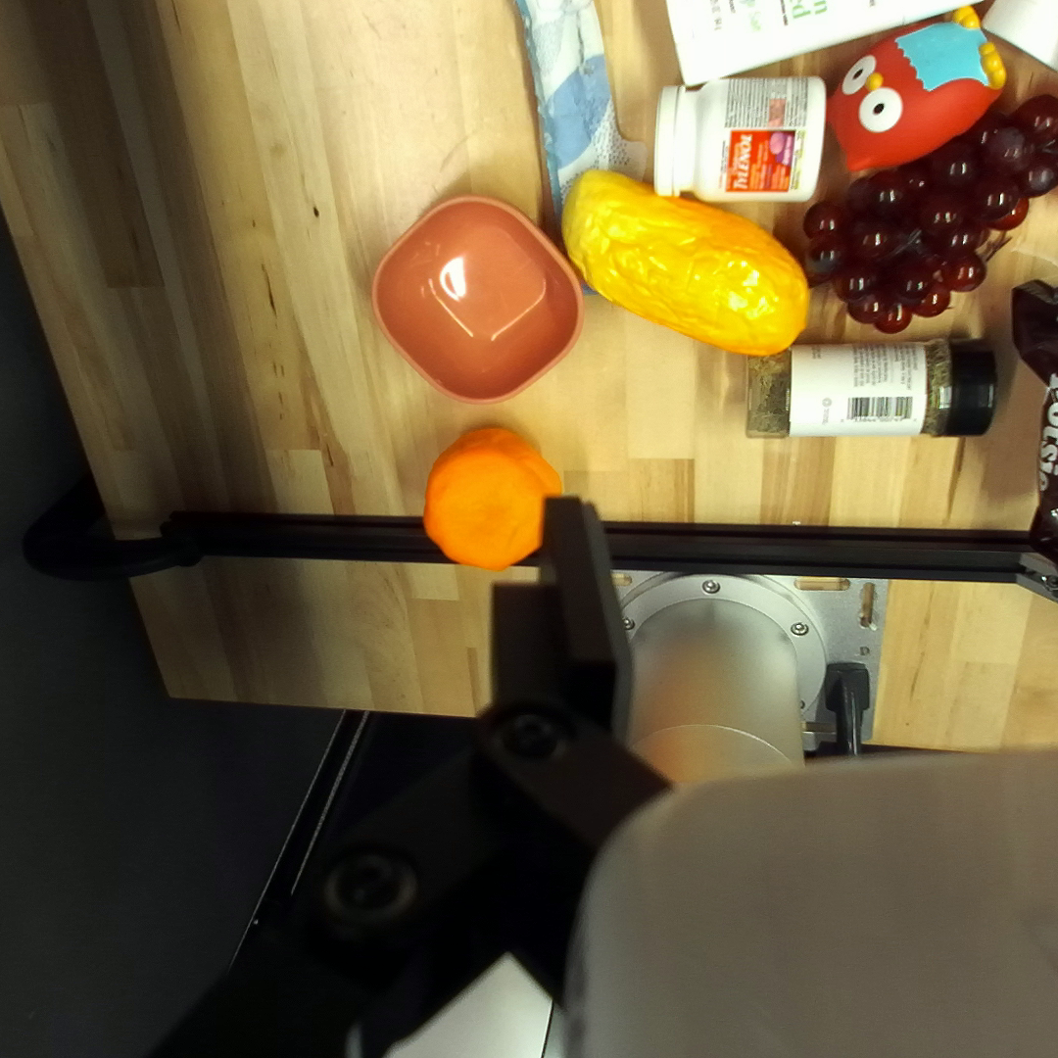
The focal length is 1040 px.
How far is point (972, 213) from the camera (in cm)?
42.3
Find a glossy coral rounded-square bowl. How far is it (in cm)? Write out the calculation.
Location: (473, 280)
Edges: (408, 230), (547, 368)
Apparent size = sqrt((547 - 408)^2 + (368 - 230)^2) = 196 px
Physical size: about 9.5 cm
Distance = focal length * physical size / apparent size = 1040 * 9.5 / 196 = 50.4 cm
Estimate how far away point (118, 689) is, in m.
0.729
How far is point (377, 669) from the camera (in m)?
0.690
